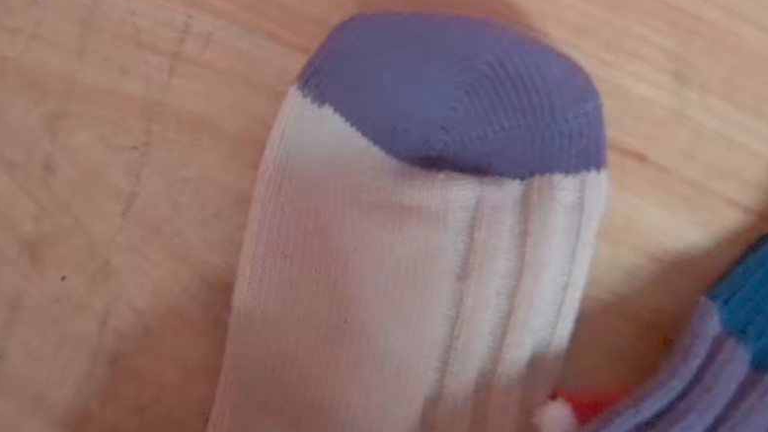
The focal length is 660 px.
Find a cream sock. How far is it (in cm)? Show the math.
Pixel: (430, 179)
Endpoints: (239, 275), (561, 355)
Size in pixels = √((561 − 239)² + (355 − 275)²) = 332 px
True size ≈ 7.4 cm
Distance = focal length × true size ÷ size in pixels = 660 × 7.4 ÷ 332 = 14.7 cm
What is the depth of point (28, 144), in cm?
15.1
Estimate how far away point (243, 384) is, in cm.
14.2
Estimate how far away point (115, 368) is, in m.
0.142
